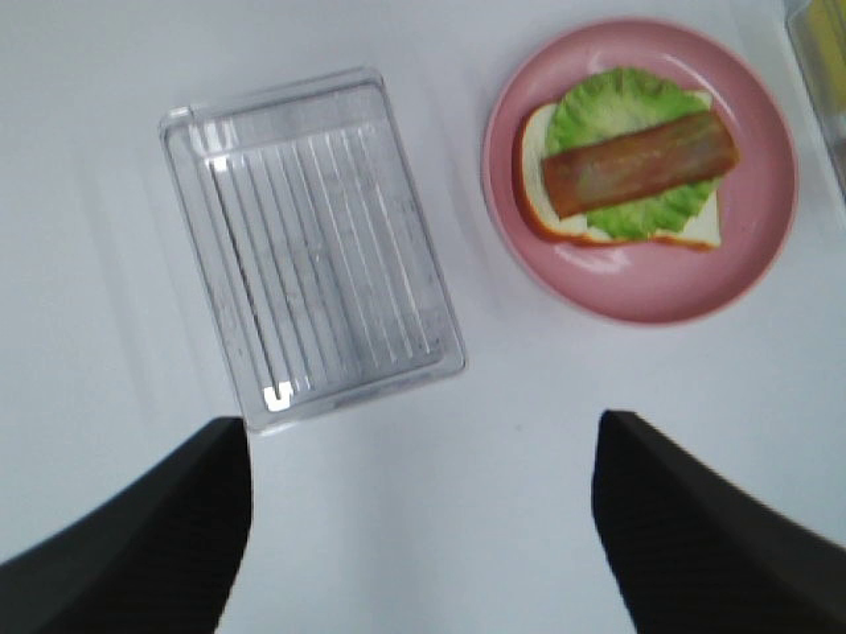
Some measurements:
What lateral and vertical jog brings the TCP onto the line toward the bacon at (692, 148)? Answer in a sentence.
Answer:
Shift 18 centimeters to the right and 1 centimeter up.
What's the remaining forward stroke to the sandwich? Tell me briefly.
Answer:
Something like 31 centimeters.
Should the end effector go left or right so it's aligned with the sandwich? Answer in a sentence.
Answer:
It's right for the sandwich.
